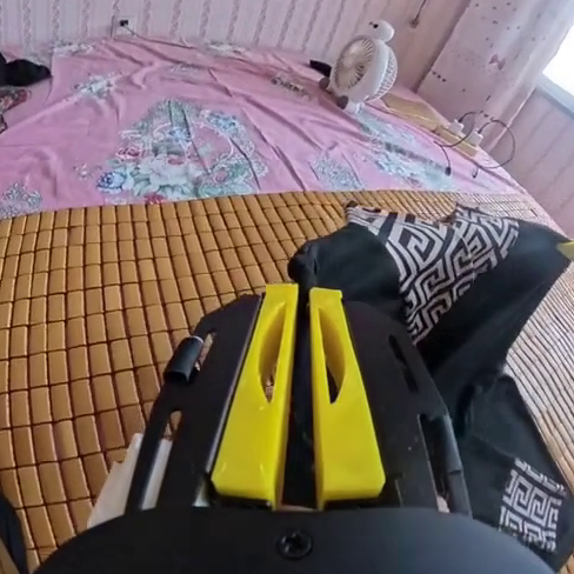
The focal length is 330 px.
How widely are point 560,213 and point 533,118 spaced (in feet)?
1.74

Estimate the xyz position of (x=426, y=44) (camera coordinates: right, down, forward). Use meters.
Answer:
(0.808, -1.451, 1.550)

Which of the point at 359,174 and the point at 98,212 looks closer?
the point at 98,212

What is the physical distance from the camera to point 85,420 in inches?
11.45

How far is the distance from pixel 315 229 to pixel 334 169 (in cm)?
23.4

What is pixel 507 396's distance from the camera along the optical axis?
42.8 cm

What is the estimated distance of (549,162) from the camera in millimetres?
1297

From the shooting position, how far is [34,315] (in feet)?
1.12

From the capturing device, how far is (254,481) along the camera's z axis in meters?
0.06

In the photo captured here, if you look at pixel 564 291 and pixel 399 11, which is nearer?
pixel 564 291

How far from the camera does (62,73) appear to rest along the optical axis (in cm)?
75.3

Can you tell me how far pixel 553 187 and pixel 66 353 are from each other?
1.97 meters

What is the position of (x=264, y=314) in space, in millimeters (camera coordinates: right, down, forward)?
(-7, 9, 106)

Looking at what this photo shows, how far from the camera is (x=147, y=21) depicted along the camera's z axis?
1.08 m

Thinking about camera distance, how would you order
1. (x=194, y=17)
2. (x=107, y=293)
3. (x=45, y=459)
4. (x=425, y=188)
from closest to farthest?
1. (x=45, y=459)
2. (x=107, y=293)
3. (x=425, y=188)
4. (x=194, y=17)

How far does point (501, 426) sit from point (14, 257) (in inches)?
29.01

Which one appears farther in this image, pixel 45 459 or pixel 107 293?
pixel 107 293

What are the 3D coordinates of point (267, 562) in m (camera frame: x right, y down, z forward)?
(-0.004, 0.045, 0.043)

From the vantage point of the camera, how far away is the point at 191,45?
1.09 metres

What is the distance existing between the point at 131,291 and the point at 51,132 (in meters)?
0.49

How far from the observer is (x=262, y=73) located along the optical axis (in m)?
1.02

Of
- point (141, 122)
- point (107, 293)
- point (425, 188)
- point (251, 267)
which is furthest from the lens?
point (425, 188)

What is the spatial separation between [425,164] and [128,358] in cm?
92.2
